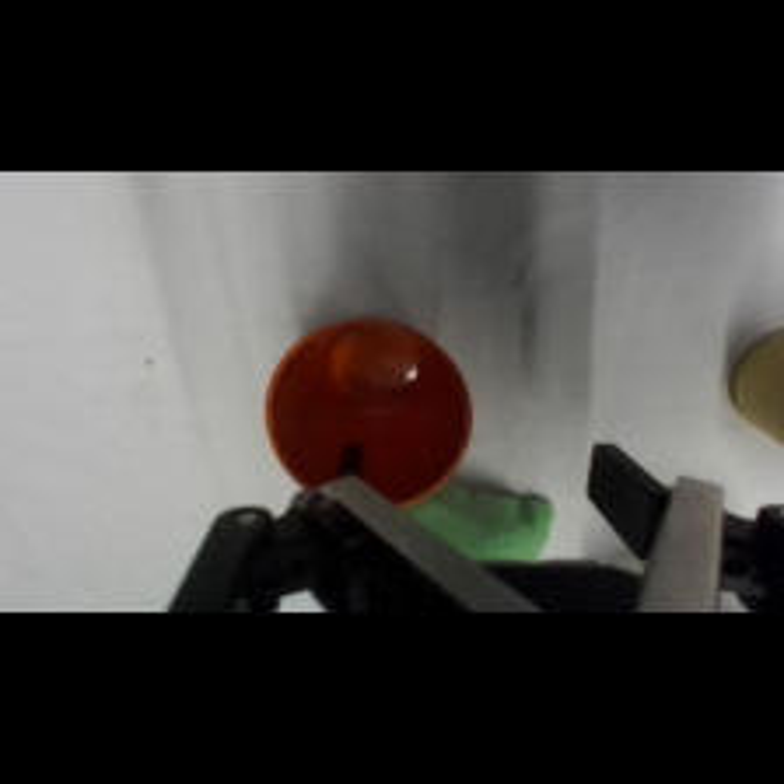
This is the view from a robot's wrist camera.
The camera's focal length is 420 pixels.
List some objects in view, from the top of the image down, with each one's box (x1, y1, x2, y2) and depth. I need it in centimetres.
1. orange bowl: [266, 318, 472, 508], 23.8 cm
2. green cloth: [410, 486, 553, 564], 22.4 cm

